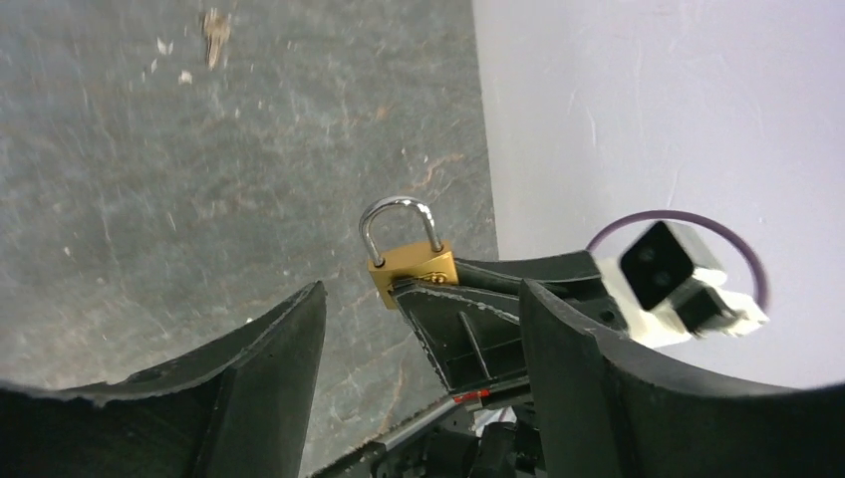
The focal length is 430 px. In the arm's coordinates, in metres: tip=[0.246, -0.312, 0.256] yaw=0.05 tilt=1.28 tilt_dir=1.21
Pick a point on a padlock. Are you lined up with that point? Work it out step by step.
Padlock: pixel (421, 261)
Going straight down, the gripper lands at: (134, 309)
Gap right in the picture ~ 0.028 m
Gap up in the picture ~ 0.017 m
Picture right, in the arm's axes = (cos(yaw), sin(yaw)) = (cos(0.05), sin(0.05)) = (0.999, 0.050)
Picture up, in the arm's axes = (-sin(yaw), cos(yaw)) = (-0.050, 0.999)
Move = gap right * picture right + gap up * picture up = 0.028 * (0.999, 0.050) + 0.017 * (-0.050, 0.999) = (0.027, 0.018) m
New position = tip + move = (0.246, -0.312) + (0.027, 0.018) = (0.273, -0.294) m
Length of the move = sqrt(0.027**2 + 0.018**2) = 0.032 m
Lined up (within 0.02 m)? 0.032 >= 0.02, so no
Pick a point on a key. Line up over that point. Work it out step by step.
Key: pixel (215, 22)
Going straight down, the gripper lands at: (134, 309)
Gap right in the picture ~ 0.031 m
Gap up in the picture ~ 0.239 m
Picture right, in the arm's axes = (cos(yaw), sin(yaw)) = (cos(0.05), sin(0.05)) = (0.999, 0.050)
Picture up, in the arm's axes = (-sin(yaw), cos(yaw)) = (-0.050, 0.999)
Move = gap right * picture right + gap up * picture up = 0.031 * (0.999, 0.050) + 0.239 * (-0.050, 0.999) = (0.019, 0.240) m
New position = tip + move = (0.246, -0.312) + (0.019, 0.240) = (0.265, -0.072) m
Length of the move = sqrt(0.019**2 + 0.240**2) = 0.241 m
Lined up before moving (within 0.02 m)? 0.241 >= 0.02, so no
